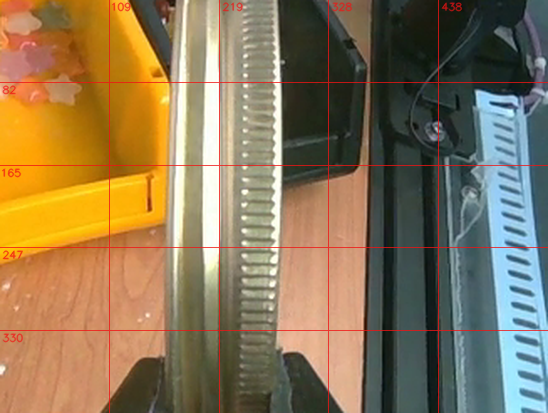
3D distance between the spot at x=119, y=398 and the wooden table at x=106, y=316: 26.9 centimeters
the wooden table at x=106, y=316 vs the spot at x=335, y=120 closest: the wooden table at x=106, y=316
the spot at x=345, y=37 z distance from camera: 38.0 centimeters
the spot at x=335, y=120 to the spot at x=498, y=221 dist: 15.2 centimeters
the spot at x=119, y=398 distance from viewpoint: 7.7 centimeters
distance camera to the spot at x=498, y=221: 46.7 centimeters
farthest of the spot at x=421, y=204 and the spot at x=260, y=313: the spot at x=421, y=204
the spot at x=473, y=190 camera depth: 46.7 centimeters
